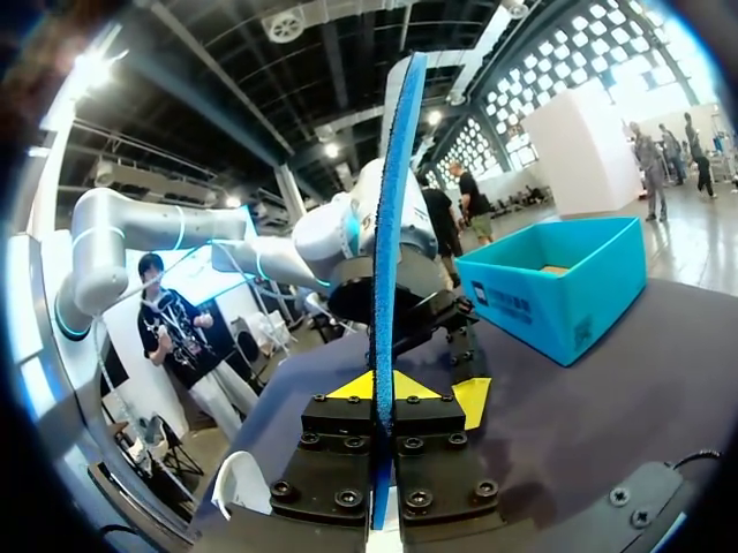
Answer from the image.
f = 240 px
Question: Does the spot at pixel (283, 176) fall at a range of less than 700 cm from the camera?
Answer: Yes

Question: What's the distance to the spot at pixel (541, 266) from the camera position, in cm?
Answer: 61.6 cm

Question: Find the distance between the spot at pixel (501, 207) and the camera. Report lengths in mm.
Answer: 6075 mm

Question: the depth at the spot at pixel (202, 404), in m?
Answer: 1.101 m

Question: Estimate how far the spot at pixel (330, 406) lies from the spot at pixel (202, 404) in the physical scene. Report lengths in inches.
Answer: 68.1 in

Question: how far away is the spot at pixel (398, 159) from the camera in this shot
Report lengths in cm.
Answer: 6.8 cm

